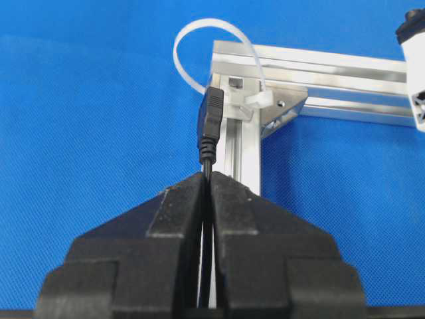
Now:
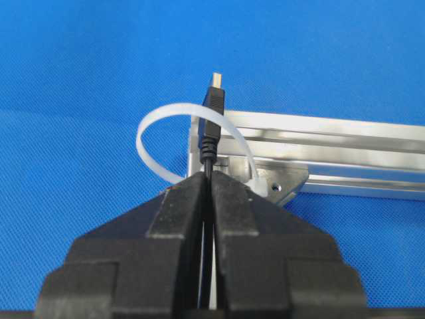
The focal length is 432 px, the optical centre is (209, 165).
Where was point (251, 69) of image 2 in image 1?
[260, 20]
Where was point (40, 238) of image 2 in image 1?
[90, 141]
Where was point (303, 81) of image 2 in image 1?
[305, 30]
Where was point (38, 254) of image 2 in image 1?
[89, 152]
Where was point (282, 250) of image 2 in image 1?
on the gripper
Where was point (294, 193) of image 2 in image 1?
[295, 113]
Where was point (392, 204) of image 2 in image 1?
[375, 127]
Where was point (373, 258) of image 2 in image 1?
[357, 166]
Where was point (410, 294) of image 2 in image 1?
[386, 193]
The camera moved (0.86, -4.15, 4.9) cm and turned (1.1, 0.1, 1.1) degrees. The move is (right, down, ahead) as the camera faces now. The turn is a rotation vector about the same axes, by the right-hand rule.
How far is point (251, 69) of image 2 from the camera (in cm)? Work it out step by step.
Match in image 1: (260, 20)
Lens distortion: small
Without the rotation = (260, 20) rotated by (-1.1, -0.1, -1.1) degrees = (256, 28)
Parallax in y = 28 - 69 = -41 px
Pixels from centre = 28 - 165 = -137 px
Depth = (focal length × move down - pixels from centre × move ahead) / parallax = (432 × (-4.15) - (-137) × 4.9) / (-41) = (-1792.8 - (-671.3)) / (-41) = -1121.5 / (-41) = 27.4 cm
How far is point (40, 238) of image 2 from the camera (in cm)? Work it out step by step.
Match in image 1: (90, 141)
Lens distortion: small
Without the rotation = (90, 141) rotated by (-1.1, -0.1, -1.1) degrees = (89, 152)
Parallax in y = 152 - 238 = -86 px
Pixels from centre = 152 - 165 = -13 px
Depth = (focal length × move down - pixels from centre × move ahead) / parallax = (432 × (-4.15) - (-13) × 4.9) / (-86) = (-1792.8 - (-63.7)) / (-86) = -1729.1 / (-86) = 20.1 cm
